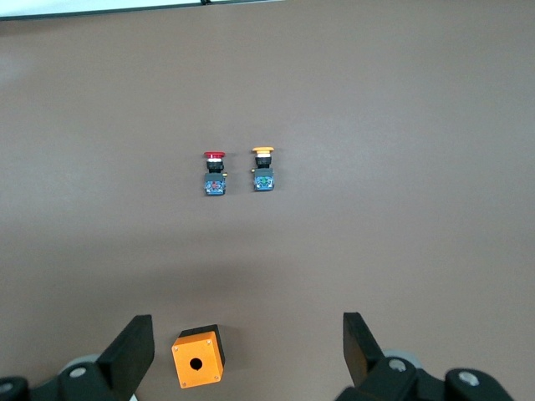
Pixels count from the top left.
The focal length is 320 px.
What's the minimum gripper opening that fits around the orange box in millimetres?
82 mm
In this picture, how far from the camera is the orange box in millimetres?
552 mm
